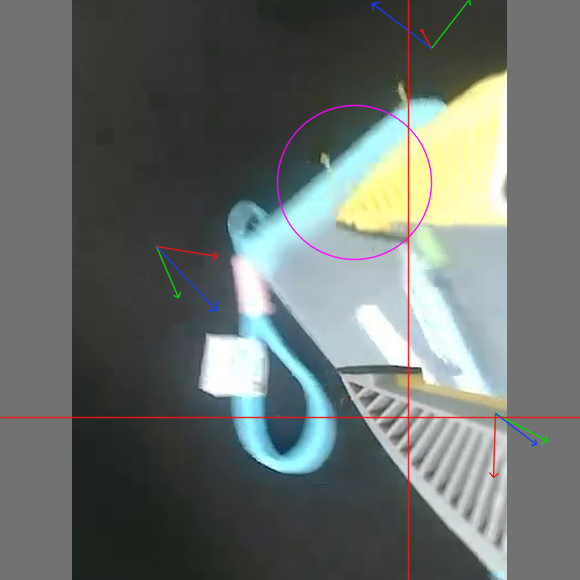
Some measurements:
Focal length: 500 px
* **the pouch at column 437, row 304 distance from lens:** 26 cm
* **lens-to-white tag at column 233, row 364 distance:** 29 cm
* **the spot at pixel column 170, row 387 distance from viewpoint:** 31 cm
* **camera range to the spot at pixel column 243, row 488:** 29 cm
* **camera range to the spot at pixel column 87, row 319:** 33 cm
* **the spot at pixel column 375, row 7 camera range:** 28 cm
